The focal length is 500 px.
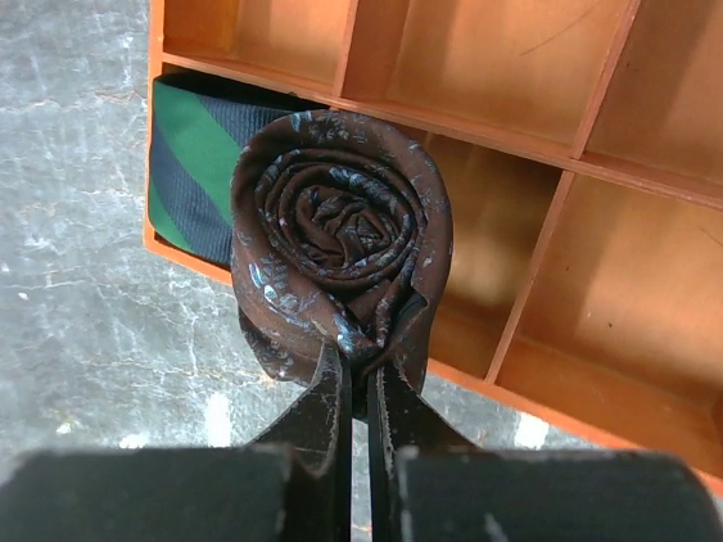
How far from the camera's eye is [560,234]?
0.668 feet

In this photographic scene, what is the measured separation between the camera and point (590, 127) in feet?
0.499

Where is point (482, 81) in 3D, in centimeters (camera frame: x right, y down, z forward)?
(4.8, -7.5, 19.9)

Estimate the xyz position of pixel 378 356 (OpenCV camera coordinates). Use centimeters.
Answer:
(0.4, 2.1, 12.4)

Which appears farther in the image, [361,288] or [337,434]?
[361,288]

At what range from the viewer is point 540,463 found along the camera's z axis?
1.31 inches

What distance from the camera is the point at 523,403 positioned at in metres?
0.184

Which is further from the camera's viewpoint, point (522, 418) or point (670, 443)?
point (522, 418)

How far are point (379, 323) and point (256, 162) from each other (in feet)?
0.193

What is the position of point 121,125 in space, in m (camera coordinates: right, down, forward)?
(-0.139, -0.084, 0.294)

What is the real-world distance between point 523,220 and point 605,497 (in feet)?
0.609

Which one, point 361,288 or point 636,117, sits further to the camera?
point 636,117

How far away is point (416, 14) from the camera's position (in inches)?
8.00

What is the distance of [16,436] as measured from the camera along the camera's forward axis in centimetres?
45.9

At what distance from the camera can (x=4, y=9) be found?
310 mm

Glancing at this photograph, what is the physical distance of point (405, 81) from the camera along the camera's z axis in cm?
21.3

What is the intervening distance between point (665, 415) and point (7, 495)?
0.701ft

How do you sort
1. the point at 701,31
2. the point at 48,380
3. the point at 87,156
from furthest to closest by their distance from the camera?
the point at 48,380 → the point at 87,156 → the point at 701,31

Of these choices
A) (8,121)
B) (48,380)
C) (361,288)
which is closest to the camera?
(361,288)

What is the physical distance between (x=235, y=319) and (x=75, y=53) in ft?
0.589

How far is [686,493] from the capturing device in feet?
0.104

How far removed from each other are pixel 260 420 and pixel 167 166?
0.181 metres

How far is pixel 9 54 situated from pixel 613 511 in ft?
1.318
